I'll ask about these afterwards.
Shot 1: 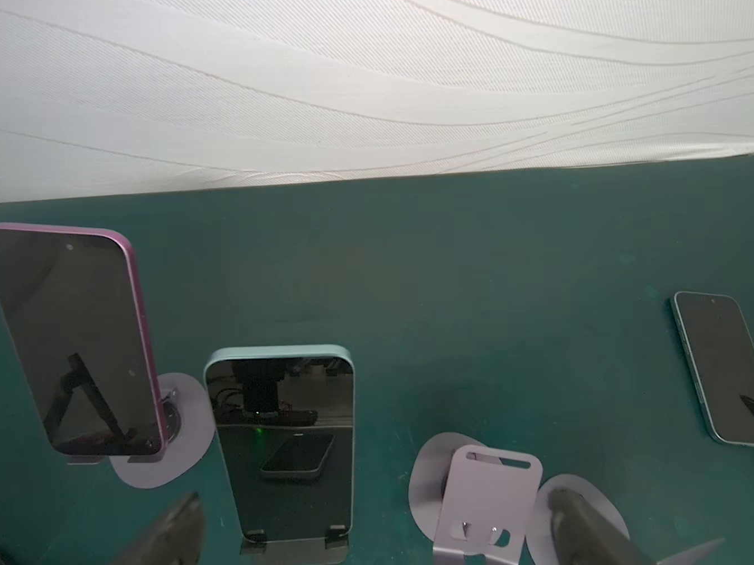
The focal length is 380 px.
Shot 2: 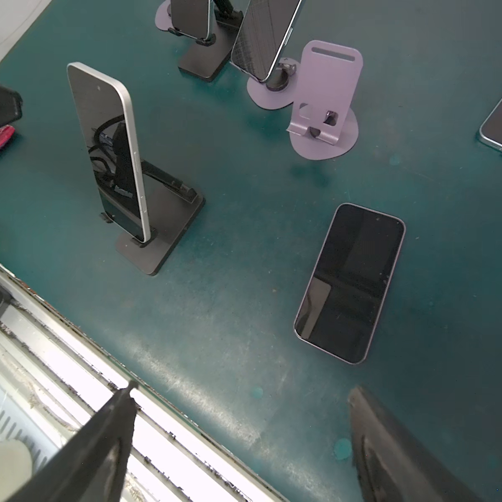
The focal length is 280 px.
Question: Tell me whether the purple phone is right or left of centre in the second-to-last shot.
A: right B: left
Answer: B

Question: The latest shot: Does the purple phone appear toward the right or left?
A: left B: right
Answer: B

